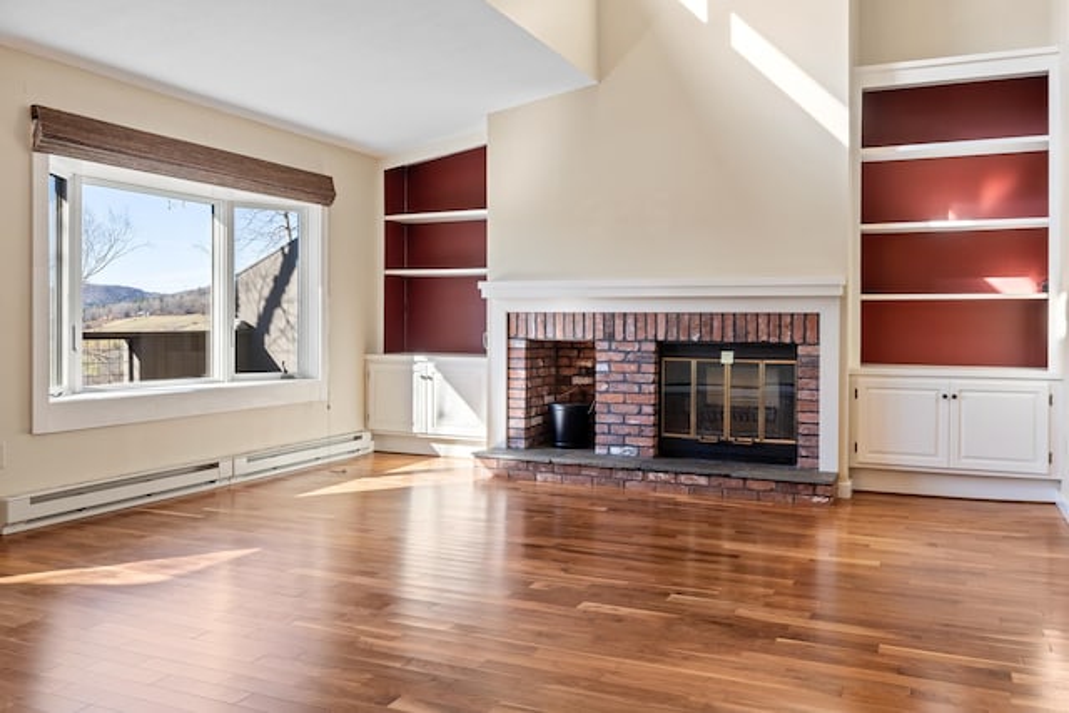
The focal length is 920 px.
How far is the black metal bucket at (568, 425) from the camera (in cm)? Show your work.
Opposite edges: (571, 402), (571, 448)
Actual size: about 31.9 cm
Apparent size = 448 - 402 = 46 px
Depth = focal length * actual size / apparent size = 920 * 31.9 / 46 = 638.0 cm
